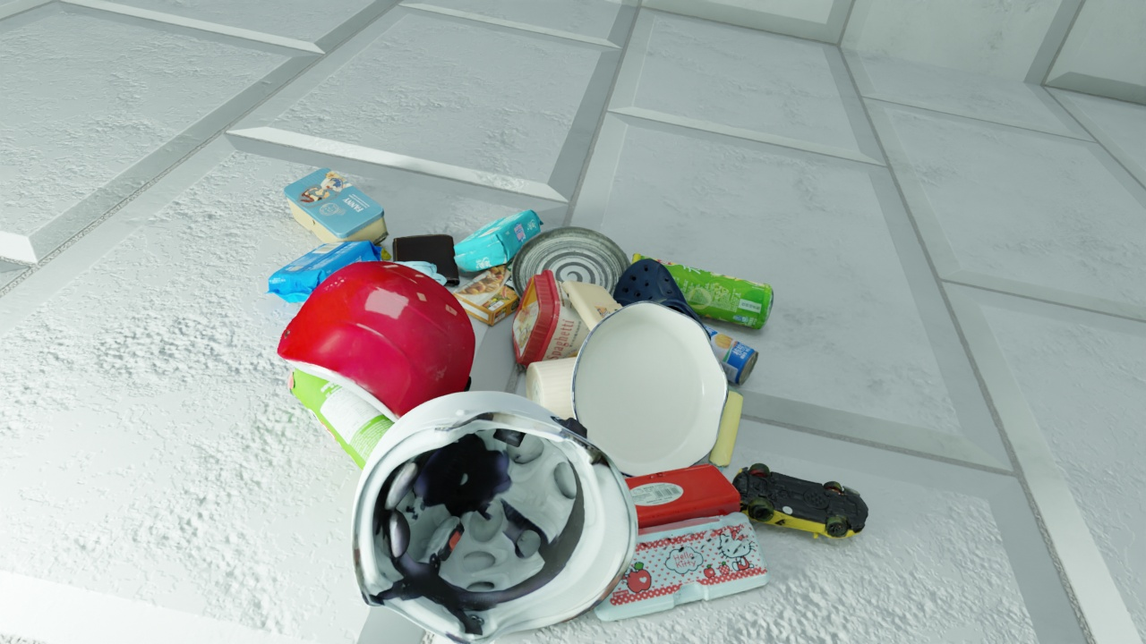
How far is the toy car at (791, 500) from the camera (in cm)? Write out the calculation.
Opposite edges: (732, 483), (867, 517)
Physical size across the line of sight ≈ 15.8 cm
Apparent size = √((867 − 732)² + (517 − 483)²) = 139 px
Focal length ≈ 820 px
Distance = focal length × physical size ÷ apparent size = 820 × 15.8 ÷ 139 = 93.2 cm
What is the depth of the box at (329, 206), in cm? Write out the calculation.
Opposite edges: (295, 181), (378, 244)
Physical size across the line of sight ≈ 16.0 cm
Apparent size = √((378 − 295)² + (244 − 181)²) = 104 px
Distance = focal length × physical size ÷ apparent size = 820 × 16.0 ÷ 104 = 126.2 cm
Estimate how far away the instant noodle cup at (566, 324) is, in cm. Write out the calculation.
Opposite edges: (517, 308), (620, 308)
Physical size across the line of sight ≈ 13.7 cm
Apparent size = 620 − 517 = 103 px
Distance = focal length × physical size ÷ apparent size = 820 × 13.7 ÷ 103 = 109.1 cm
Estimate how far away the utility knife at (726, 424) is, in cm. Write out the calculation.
Opposite edges: (738, 393), (717, 466)
Physical size across the line of sight ≈ 9.6 cm
Apparent size = √((738 − 717)² + (466 − 393)²) = 76 px
Distance = focal length × physical size ÷ apparent size = 820 × 9.6 ÷ 76 = 103.6 cm
